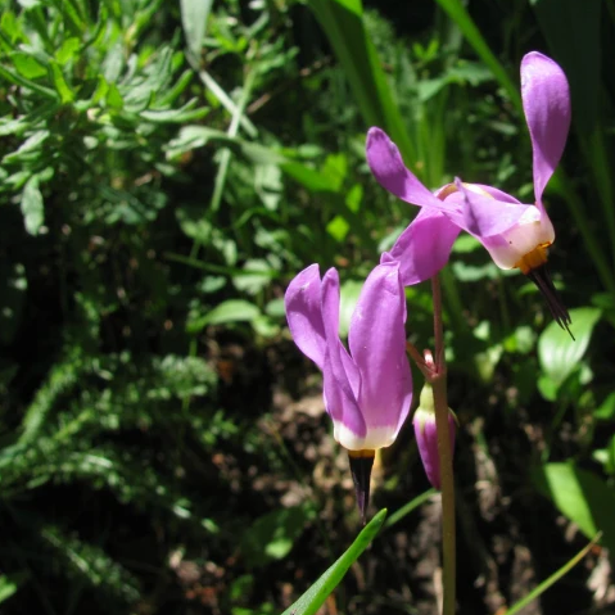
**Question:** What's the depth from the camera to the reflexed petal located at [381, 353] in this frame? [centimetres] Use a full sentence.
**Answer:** The range from the camera to the reflexed petal located at [381, 353] is 12.9 cm.

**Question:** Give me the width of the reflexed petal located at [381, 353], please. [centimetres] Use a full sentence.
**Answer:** A gripper closing on the reflexed petal located at [381, 353] needs an opening of about 0.6 cm.

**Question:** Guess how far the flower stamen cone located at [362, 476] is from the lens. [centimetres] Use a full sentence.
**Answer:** The flower stamen cone located at [362, 476] sits 13.5 cm from the camera.

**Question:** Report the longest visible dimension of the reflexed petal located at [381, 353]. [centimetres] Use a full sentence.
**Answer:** Based on the photo, the length of the reflexed petal located at [381, 353] is estimated at 1.9 cm.

